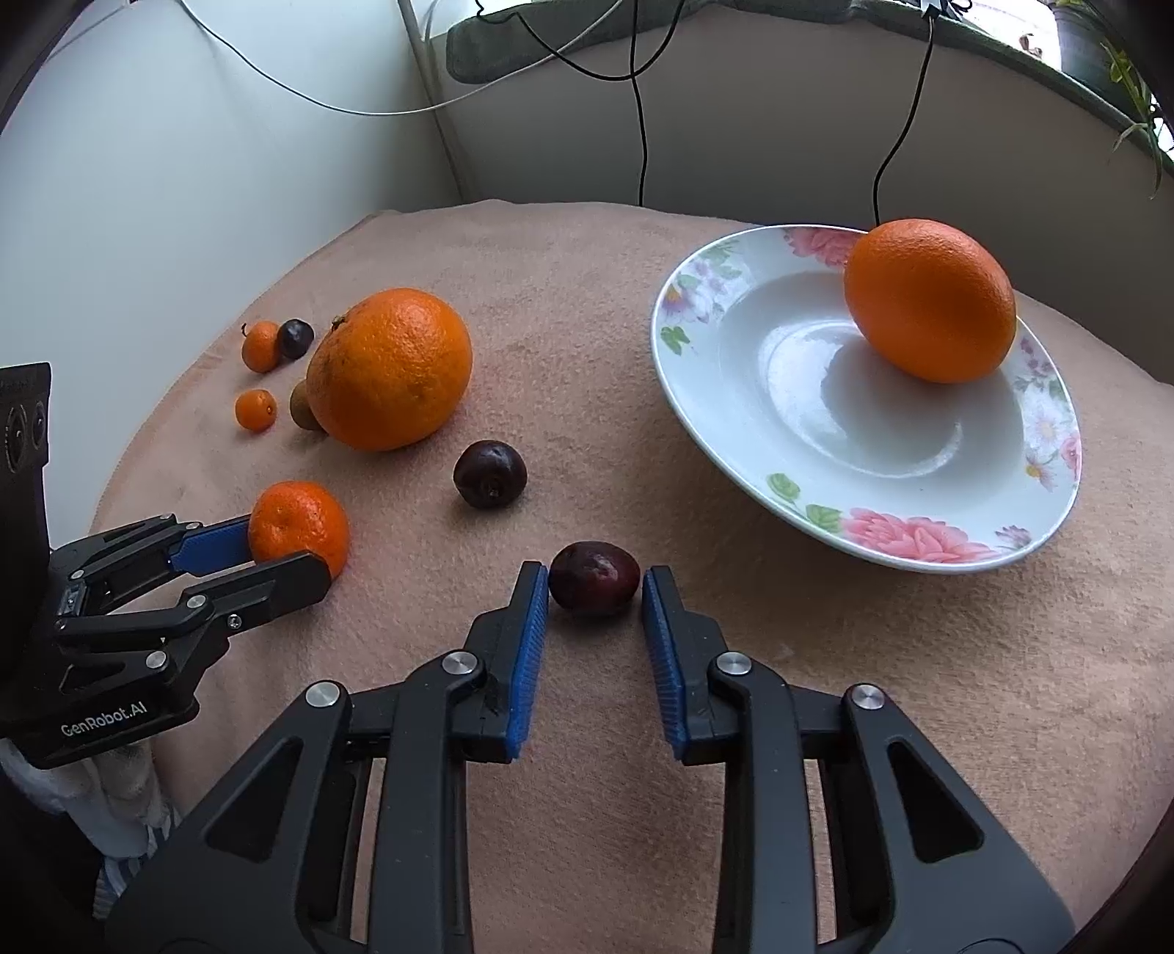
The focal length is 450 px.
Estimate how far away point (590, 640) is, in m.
0.118
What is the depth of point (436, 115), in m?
0.407
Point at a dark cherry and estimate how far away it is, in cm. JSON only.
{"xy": [295, 336], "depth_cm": 24.4}
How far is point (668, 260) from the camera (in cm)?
22.9
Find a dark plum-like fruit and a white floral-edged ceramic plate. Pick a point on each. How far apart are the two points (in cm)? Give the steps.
Dark plum-like fruit: pixel (593, 574), depth: about 11.3 cm
White floral-edged ceramic plate: pixel (902, 472), depth: about 12.8 cm
Gap across the image: about 10.9 cm
Depth gap = 12.8 - 11.3 = 1.5 cm
Total distance = sqrt(gap across the image^2 + depth gap^2) = sqrt(10.9^2 + 1.5^2) = 11.0 cm
